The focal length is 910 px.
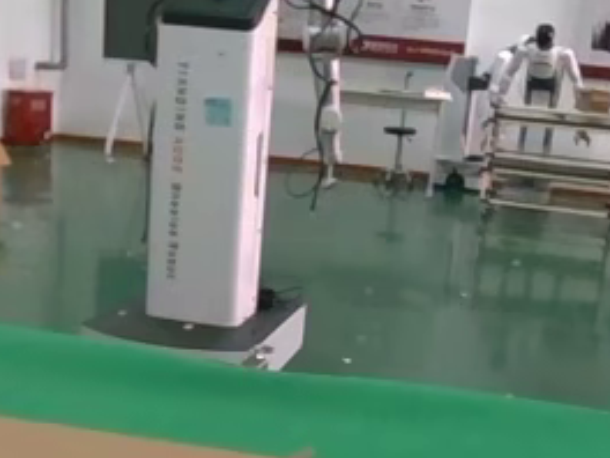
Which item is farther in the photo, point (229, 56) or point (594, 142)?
point (594, 142)

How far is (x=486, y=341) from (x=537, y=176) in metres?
2.914

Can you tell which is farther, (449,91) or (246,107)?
(449,91)

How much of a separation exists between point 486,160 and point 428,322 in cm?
278.0

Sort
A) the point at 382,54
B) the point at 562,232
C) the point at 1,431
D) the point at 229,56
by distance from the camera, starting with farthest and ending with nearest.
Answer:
the point at 382,54 > the point at 562,232 > the point at 229,56 > the point at 1,431

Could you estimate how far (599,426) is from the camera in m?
0.740

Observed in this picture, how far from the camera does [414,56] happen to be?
265.52 inches

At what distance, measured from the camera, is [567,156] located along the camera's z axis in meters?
6.197

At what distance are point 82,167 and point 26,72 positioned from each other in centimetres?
105.2

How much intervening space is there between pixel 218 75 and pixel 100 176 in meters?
4.200

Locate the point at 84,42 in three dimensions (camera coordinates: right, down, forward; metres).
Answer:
(-1.728, -1.451, 7.399)

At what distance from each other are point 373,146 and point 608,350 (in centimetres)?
356.9

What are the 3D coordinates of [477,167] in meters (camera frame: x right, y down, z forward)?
(1.237, -0.433, 6.512)

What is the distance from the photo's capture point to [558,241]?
5404 millimetres

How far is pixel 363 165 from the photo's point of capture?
6.879 meters

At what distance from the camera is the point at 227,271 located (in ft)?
8.681

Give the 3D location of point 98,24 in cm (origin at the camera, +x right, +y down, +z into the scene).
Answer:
(-160.0, -157.8, 732.3)

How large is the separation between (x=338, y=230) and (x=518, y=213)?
1464 mm

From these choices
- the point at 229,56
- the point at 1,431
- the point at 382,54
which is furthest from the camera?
the point at 382,54

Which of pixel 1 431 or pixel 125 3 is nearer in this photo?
pixel 1 431

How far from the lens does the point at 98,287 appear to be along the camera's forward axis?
4.068 meters

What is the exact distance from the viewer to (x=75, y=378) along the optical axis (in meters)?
0.796

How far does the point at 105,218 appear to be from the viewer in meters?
5.347
